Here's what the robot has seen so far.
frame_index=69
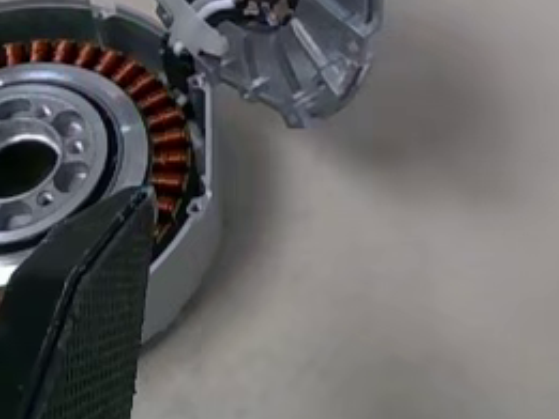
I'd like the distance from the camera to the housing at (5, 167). 19.6 centimeters
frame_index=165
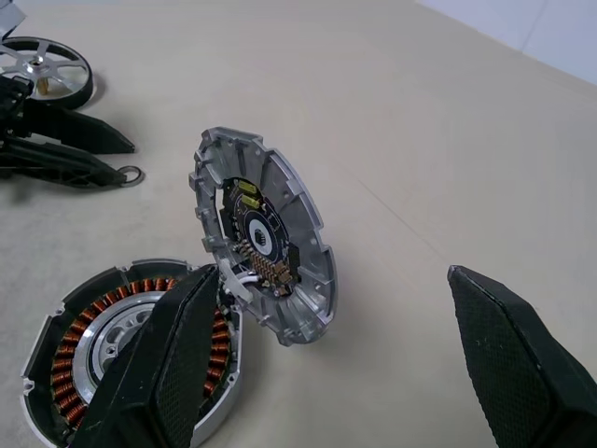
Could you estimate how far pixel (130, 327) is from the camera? 17.0 centimeters
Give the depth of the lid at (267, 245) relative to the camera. 15.1 centimeters
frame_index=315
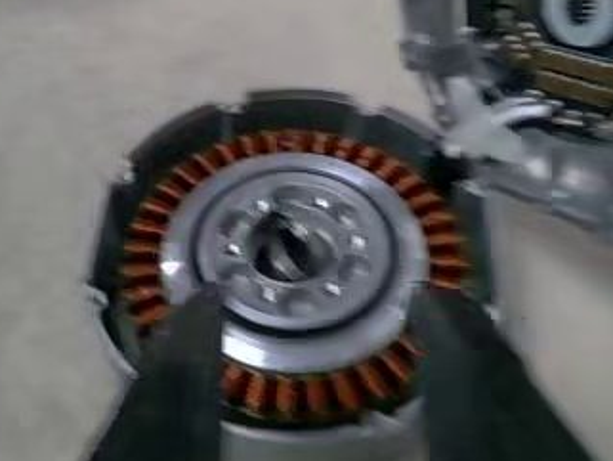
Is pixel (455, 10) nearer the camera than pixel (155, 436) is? no
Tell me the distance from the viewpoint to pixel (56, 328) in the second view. 16.8 centimeters
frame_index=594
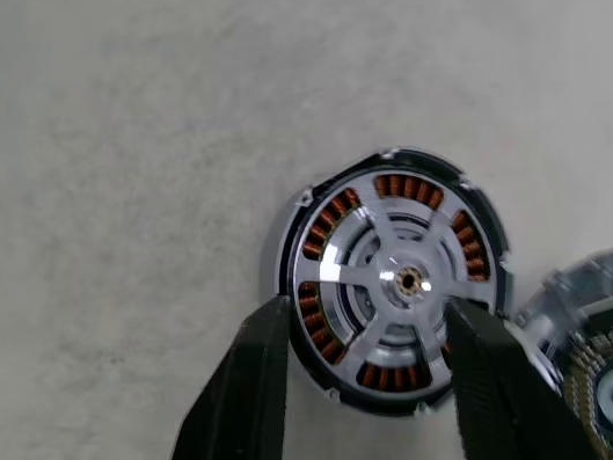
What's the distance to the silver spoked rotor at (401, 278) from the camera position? 13.6 centimeters
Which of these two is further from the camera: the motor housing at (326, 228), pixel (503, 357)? the motor housing at (326, 228)
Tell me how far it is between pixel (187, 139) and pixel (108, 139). 2.5 centimeters
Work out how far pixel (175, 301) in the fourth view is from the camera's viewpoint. 14.4 centimeters
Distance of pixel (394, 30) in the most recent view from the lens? 19.4 centimeters
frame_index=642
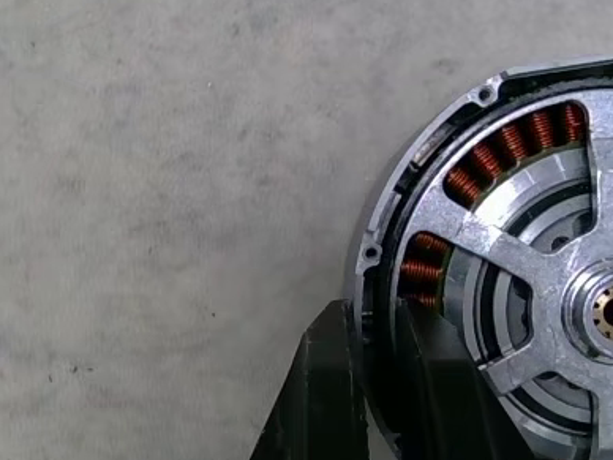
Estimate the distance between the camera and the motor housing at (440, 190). 9.4 centimeters
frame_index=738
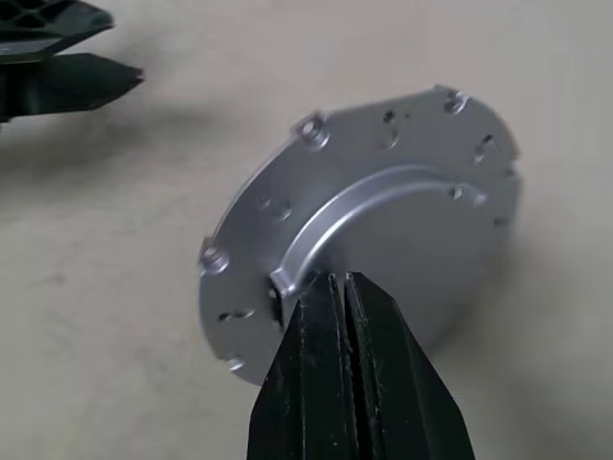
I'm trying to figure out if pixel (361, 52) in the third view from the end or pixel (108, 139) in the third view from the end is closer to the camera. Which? pixel (108, 139) in the third view from the end
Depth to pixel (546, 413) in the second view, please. 6.1 centimeters
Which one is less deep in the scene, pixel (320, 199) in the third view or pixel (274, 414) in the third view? pixel (274, 414) in the third view
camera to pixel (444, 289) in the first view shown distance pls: 18.7 centimeters
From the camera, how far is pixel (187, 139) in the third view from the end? 15.4 centimeters
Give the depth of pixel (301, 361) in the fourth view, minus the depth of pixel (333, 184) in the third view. -3.7 centimeters
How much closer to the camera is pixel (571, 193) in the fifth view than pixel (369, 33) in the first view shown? 3.9 centimeters
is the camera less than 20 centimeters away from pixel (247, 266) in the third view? yes
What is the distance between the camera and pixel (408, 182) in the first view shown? 20.3 centimeters
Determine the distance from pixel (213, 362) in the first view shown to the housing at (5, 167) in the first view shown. 6.5 centimeters
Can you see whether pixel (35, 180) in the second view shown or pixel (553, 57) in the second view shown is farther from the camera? pixel (553, 57) in the second view shown
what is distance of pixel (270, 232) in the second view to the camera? 14.6 centimeters
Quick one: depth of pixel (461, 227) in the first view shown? 19.5 centimeters
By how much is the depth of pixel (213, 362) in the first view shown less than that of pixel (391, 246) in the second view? 5.8 centimeters
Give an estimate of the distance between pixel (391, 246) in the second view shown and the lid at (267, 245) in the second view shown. 11.9 centimeters
